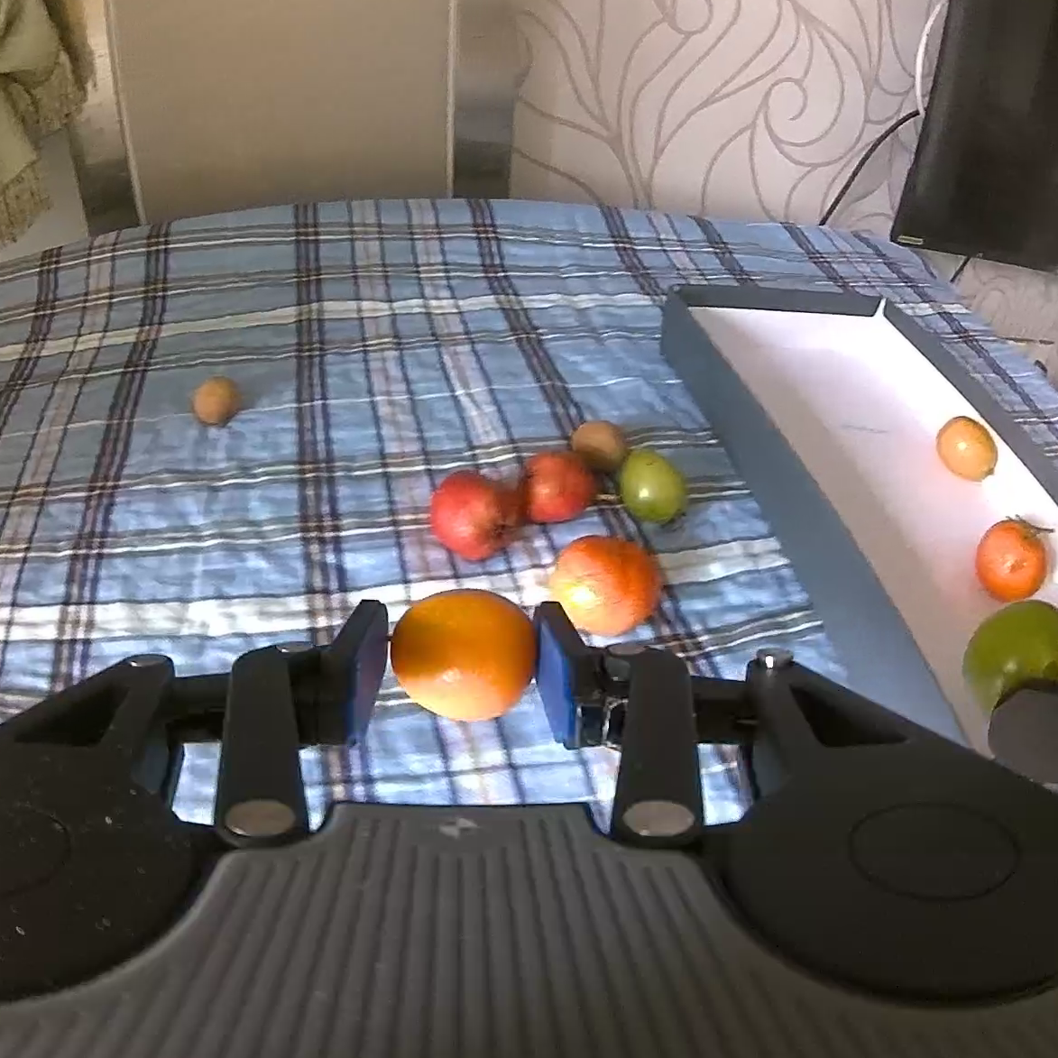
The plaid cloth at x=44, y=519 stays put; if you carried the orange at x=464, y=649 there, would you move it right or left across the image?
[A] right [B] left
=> [B]
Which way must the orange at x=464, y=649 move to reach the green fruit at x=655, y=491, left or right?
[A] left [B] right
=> [B]
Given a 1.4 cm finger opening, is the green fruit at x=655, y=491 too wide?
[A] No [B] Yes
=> [B]
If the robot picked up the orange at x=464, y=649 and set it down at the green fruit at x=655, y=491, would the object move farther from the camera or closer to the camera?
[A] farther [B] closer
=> [A]
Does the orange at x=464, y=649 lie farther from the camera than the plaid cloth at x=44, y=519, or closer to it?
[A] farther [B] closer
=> [B]
